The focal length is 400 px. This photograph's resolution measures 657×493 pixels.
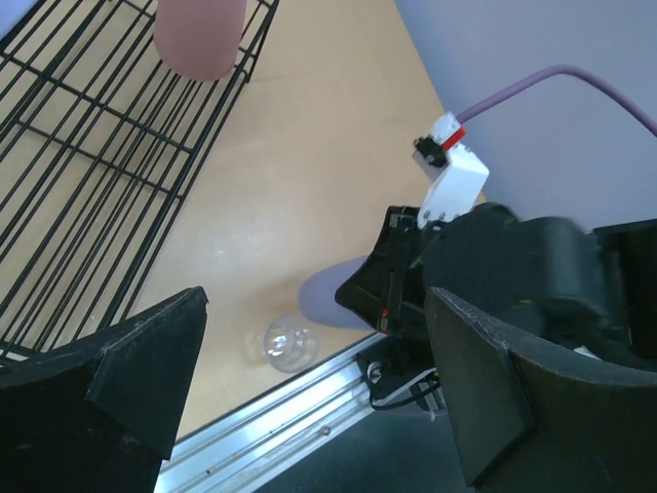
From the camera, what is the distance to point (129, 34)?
20.09 inches

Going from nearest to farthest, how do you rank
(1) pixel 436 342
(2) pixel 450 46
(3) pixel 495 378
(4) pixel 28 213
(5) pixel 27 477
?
1. (5) pixel 27 477
2. (3) pixel 495 378
3. (1) pixel 436 342
4. (4) pixel 28 213
5. (2) pixel 450 46

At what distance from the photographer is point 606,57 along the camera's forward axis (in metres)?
0.53

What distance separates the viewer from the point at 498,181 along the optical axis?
730 mm

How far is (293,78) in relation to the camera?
60.9 centimetres

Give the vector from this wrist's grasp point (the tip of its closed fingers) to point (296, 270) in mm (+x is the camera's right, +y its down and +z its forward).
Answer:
(-42, 8, 392)

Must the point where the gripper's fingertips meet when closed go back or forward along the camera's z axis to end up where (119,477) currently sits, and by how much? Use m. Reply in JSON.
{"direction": "back", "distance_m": 0.059}

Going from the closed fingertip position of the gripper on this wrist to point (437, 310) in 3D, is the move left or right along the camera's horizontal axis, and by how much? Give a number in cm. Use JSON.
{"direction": "right", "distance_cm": 4.2}

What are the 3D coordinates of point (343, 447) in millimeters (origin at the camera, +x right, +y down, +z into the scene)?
(15, 251, 514)

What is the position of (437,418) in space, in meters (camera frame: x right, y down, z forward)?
(0.156, 0.243, 0.584)

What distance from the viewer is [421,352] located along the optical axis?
0.56 metres

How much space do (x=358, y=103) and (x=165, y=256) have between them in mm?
390

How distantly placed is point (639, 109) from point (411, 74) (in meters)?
0.36

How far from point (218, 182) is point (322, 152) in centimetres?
16.8

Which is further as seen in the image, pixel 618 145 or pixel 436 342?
pixel 618 145

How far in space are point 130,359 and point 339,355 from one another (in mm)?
463

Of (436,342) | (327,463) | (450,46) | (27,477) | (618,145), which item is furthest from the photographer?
(450,46)

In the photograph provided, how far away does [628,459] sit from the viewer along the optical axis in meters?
0.06

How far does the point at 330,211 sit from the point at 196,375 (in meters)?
0.28

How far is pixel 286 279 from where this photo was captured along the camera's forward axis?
532mm

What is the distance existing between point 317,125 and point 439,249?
453mm

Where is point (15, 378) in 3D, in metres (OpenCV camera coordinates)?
(-0.055, 0.022, 0.070)

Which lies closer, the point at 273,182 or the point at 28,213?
the point at 28,213

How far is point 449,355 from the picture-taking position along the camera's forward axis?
126mm

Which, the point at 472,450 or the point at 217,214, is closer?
the point at 472,450

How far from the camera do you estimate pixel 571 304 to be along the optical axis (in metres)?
0.17

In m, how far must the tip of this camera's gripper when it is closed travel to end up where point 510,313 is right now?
0.09
